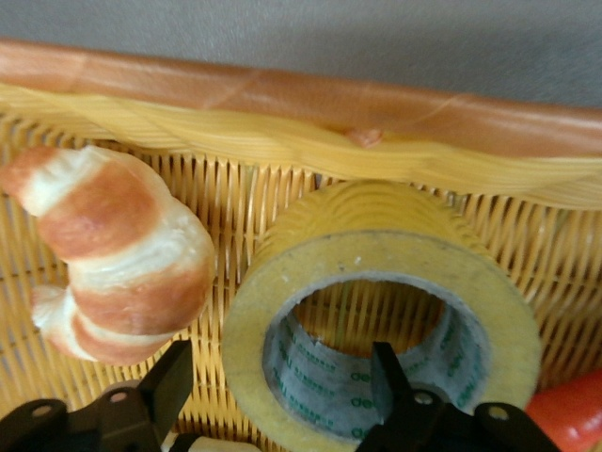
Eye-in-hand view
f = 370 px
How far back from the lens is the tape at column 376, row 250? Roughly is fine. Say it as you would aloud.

one hundred five millimetres

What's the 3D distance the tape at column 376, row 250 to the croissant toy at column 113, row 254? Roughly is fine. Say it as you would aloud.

eighty-four millimetres

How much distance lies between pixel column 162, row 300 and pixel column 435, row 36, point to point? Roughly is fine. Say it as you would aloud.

one hundred thirty-two millimetres

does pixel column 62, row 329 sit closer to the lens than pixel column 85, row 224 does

no

